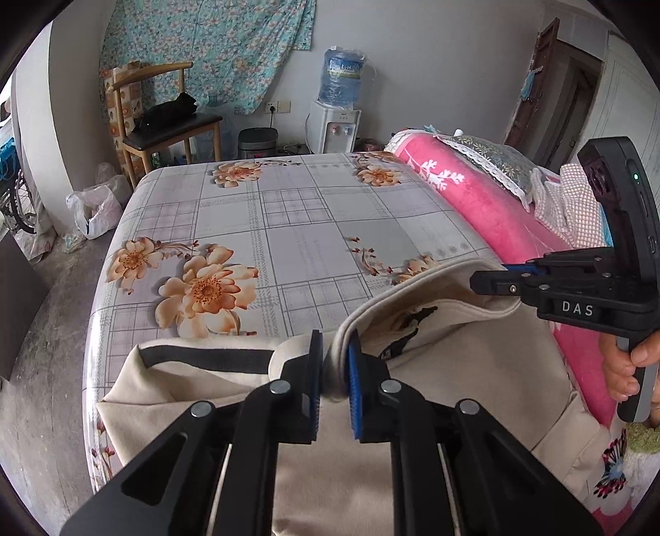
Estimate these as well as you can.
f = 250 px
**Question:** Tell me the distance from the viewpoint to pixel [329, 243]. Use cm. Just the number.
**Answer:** 32.5

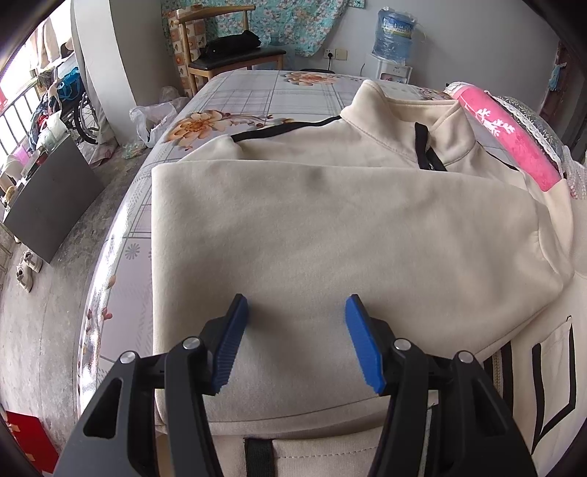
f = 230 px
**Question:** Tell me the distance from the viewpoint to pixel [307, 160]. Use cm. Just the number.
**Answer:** 18.9

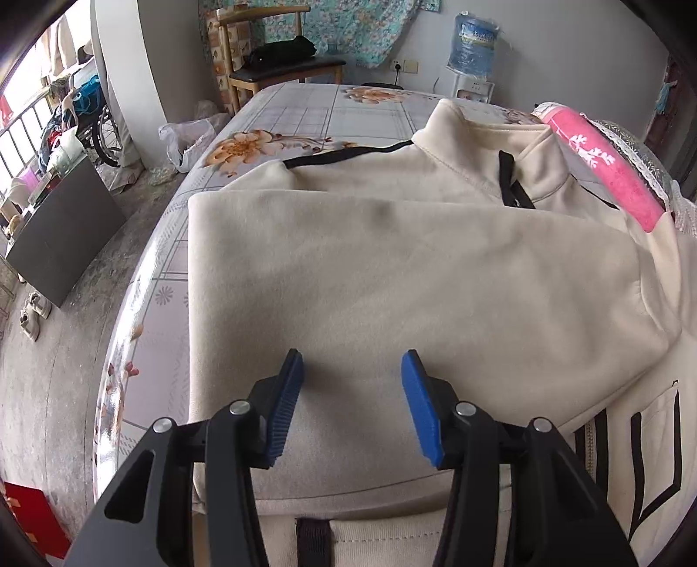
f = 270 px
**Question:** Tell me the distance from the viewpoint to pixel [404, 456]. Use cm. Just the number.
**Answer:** 9.5

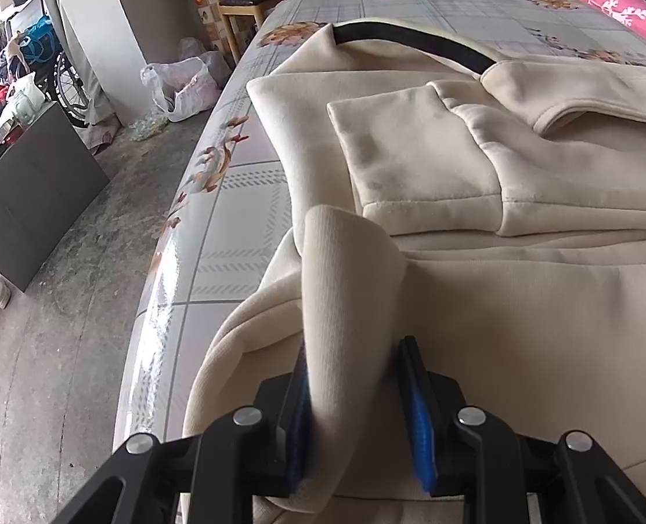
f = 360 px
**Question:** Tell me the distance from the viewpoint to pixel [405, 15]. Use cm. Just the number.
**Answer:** 36.7

